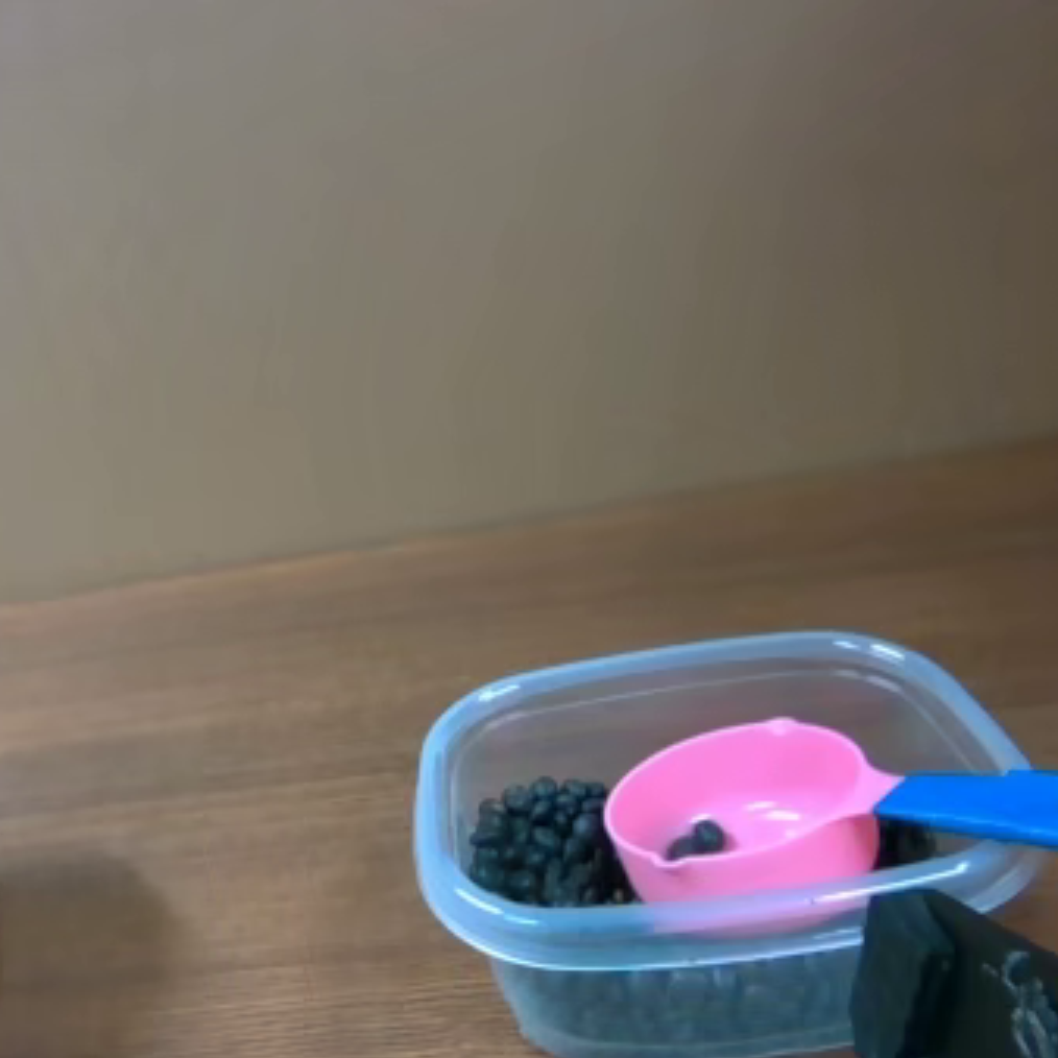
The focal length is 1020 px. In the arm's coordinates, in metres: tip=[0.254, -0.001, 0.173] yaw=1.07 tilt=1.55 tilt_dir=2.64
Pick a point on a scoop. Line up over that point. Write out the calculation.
Scoop: at (774, 777)
Where the gripper would land: below the image
Gap right in the image: about 0.091 m
Gap up in the image: about 0.183 m
Image right, in the arm's axes = (cos(yaw), sin(yaw)) = (cos(1.07), sin(1.07)) = (0.480, 0.877)
Image up, in the arm's axes = (-sin(yaw), cos(yaw)) = (-0.877, 0.480)
Move = gap right * image right + gap up * image up = 0.091 * (0.480, 0.877) + 0.183 * (-0.877, 0.480) = (-0.117, 0.168) m
New position = tip + move = (0.254, -0.001) + (-0.117, 0.168) = (0.137, 0.167) m
Distance to move = sqrt((-0.117)^2 + 0.168^2) = 0.205 m
Lined up to begin with (within 0.02 m)? 0.205 >= 0.02, so no
